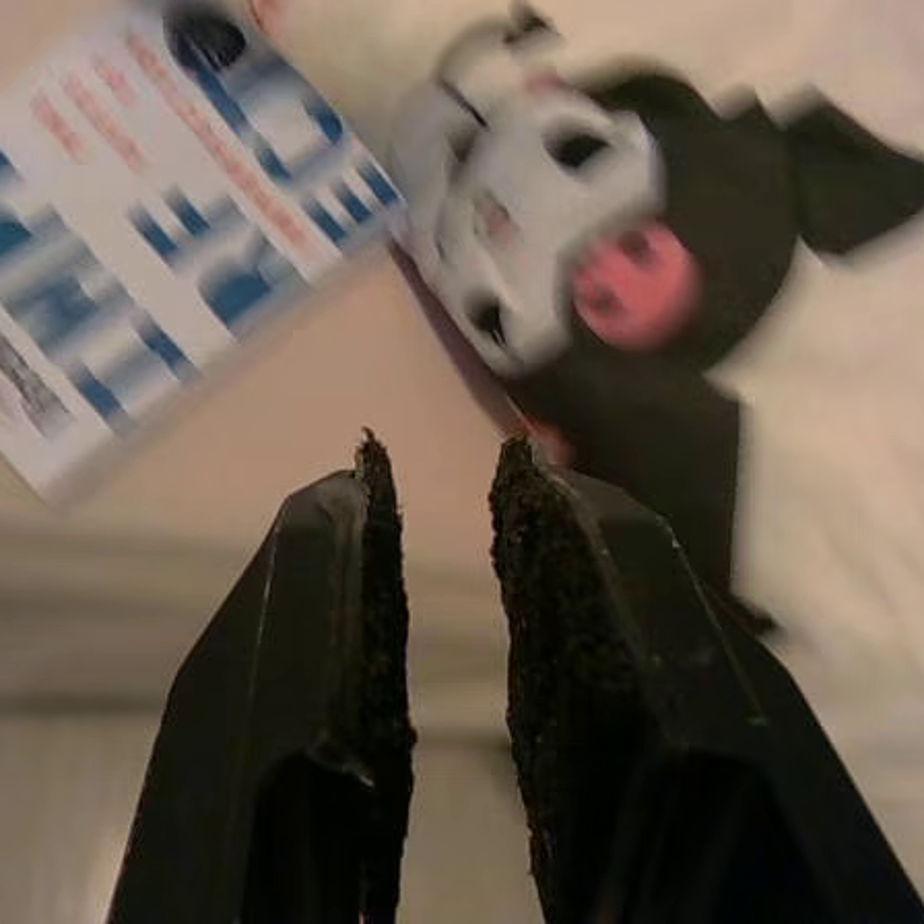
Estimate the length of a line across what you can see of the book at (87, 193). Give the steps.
Physical size ≈ 13.8 cm
Endpoints: (3, 91), (225, 360)
Size in pixels = √((225 − 3)² + (360 − 91)²) = 349 px
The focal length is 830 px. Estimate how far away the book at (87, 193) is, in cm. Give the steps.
Depth = focal length × physical size / size in pixels = 830 × 13.8 / 349 = 32.8 cm
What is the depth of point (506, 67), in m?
0.298
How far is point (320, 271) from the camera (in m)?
0.336
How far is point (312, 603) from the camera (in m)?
0.070
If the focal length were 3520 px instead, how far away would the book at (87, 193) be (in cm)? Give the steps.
Depth = focal length × physical size / size in pixels = 3520 × 13.8 / 349 = 139.2 cm
